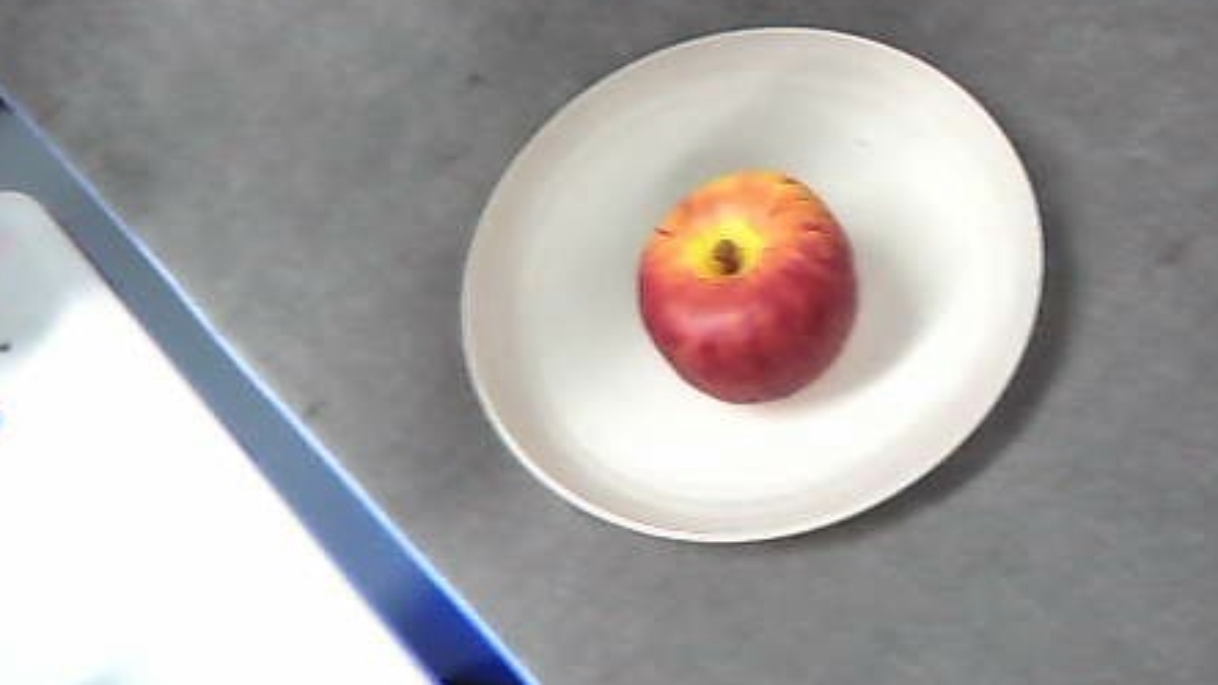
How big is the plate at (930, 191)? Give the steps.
Physical size ~ 20.1 cm
Edges: (463, 284), (1040, 284)
Size in pixels = 1040 - 463 = 577 px
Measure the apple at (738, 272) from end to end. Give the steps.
Physical size ~ 7.2 cm
Edges: (683, 198), (815, 375)
Size in pixels = sqrt((815 - 683)**2 + (375 - 198)**2) = 221 px
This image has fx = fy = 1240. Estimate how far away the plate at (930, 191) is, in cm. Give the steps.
Depth = focal length * physical size / size in pixels = 1240 * 20.1 / 577 = 43.2 cm
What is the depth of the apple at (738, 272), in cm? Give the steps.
Depth = focal length * physical size / size in pixels = 1240 * 7.2 / 221 = 40.4 cm
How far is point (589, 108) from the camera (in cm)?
48.1
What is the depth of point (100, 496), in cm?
51.6
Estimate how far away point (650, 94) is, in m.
0.48
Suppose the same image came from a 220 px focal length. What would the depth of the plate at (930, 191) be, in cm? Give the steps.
Depth = focal length * physical size / size in pixels = 220 * 20.1 / 577 = 7.7 cm
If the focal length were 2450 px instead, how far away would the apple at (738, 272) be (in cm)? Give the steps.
Depth = focal length * physical size / size in pixels = 2450 * 7.2 / 221 = 79.8 cm
